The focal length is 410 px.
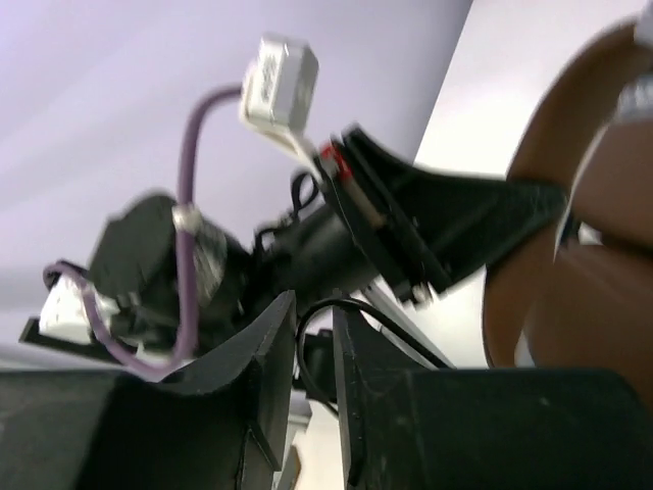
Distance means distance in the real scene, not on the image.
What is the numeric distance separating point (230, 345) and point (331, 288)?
133mm

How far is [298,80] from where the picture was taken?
7.97 inches

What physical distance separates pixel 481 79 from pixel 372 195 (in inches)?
17.89

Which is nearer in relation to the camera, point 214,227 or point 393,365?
point 393,365

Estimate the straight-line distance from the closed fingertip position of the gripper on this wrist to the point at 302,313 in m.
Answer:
0.083

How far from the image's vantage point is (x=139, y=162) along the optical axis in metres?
0.683

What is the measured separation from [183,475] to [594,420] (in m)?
0.048

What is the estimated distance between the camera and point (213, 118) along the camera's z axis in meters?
0.691

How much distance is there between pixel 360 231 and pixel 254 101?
0.277ft

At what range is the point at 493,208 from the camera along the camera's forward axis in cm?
21.4

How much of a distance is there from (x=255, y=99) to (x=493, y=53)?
1.554 feet

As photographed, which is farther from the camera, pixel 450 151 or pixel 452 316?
pixel 450 151

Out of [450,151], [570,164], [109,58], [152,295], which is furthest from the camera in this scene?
[109,58]

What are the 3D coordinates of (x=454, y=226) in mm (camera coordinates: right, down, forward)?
(67, -12, 214)

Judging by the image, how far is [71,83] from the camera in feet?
2.096

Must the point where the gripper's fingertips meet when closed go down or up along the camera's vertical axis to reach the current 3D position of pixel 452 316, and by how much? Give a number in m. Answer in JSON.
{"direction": "down", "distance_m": 0.061}

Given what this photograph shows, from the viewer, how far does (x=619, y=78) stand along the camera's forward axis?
160 mm

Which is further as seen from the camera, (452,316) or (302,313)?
(452,316)

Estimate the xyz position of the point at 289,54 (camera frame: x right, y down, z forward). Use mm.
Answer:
(-19, -96, 199)

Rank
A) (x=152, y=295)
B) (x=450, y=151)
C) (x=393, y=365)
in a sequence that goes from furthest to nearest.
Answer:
1. (x=450, y=151)
2. (x=152, y=295)
3. (x=393, y=365)

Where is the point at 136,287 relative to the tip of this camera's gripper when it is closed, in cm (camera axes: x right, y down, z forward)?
(-8.0, -0.2, 2.8)

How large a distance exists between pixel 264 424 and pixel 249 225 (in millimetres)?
669

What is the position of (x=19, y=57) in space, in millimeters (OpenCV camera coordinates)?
(-478, -295, 618)

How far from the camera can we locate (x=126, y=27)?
2.084 ft

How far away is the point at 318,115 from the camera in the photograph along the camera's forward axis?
0.722 meters

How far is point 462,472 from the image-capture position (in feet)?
0.097

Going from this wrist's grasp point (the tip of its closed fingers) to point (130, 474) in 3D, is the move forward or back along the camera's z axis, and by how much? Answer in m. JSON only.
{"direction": "back", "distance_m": 0.108}
